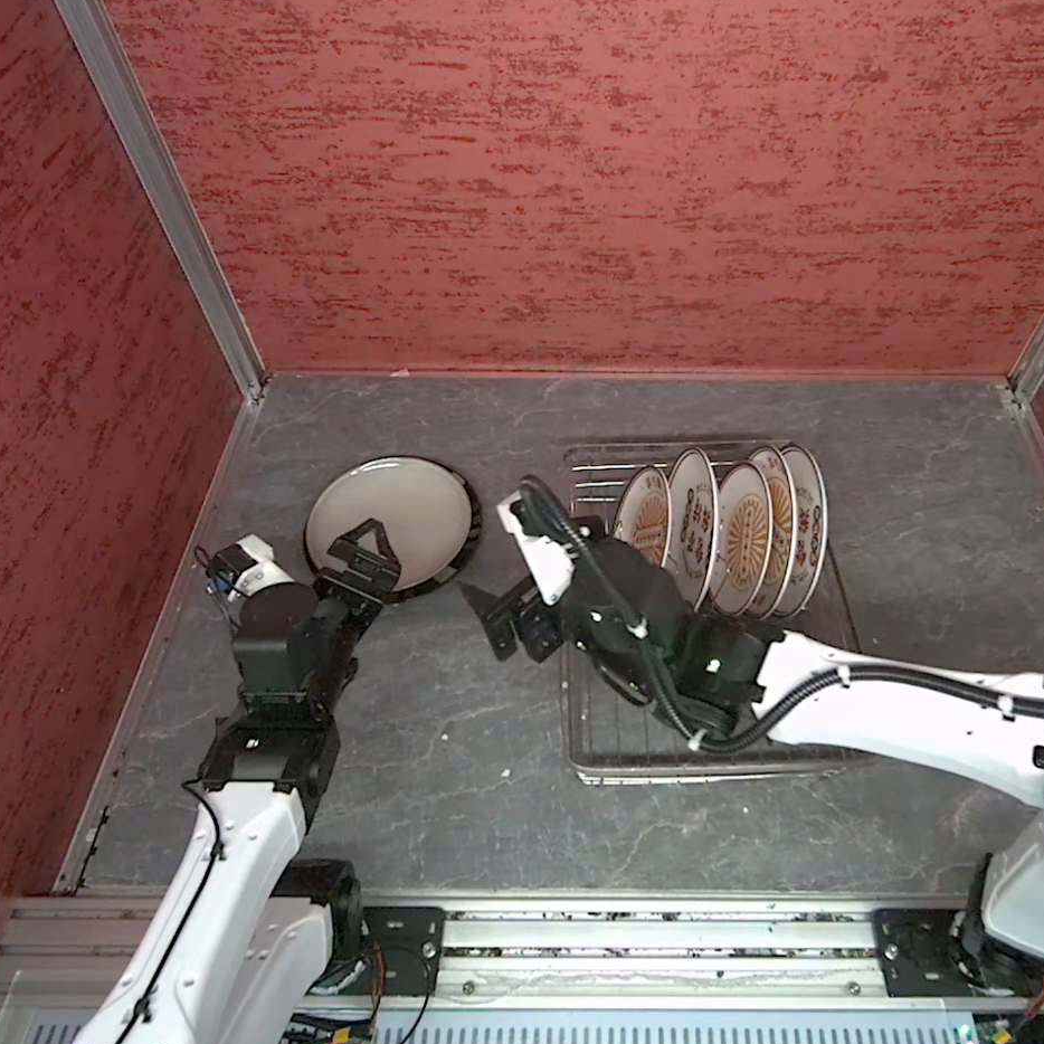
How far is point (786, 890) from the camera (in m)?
0.796
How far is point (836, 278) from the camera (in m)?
1.150
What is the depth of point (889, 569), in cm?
103.5
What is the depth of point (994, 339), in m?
1.249
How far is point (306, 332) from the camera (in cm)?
123.1
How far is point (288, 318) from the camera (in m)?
1.205
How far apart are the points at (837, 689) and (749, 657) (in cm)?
6.8
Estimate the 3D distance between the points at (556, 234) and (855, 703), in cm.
75.6
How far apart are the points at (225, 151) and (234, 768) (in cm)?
75.3
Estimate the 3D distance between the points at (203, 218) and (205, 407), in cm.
26.4
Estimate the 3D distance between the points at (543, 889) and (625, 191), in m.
0.803
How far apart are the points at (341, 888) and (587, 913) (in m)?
0.249
